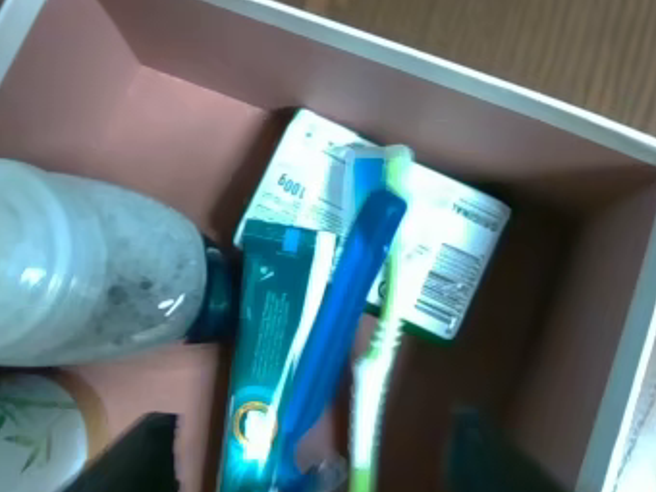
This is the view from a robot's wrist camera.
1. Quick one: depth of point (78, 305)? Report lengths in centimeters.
The camera is 13.1cm from point (78, 305).
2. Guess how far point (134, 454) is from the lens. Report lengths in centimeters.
About 8.2cm.
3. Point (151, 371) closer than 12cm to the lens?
nope
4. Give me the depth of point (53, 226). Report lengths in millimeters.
It's 122mm away.
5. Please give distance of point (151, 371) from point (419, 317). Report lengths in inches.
Looks like 4.1in.
